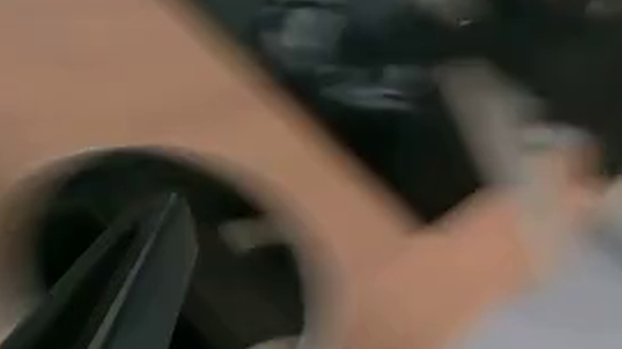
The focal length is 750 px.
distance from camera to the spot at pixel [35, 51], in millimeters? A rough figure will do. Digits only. 700
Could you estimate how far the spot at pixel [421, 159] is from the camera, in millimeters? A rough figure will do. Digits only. 845
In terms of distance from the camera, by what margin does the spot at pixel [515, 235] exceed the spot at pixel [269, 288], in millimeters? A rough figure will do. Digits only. 487
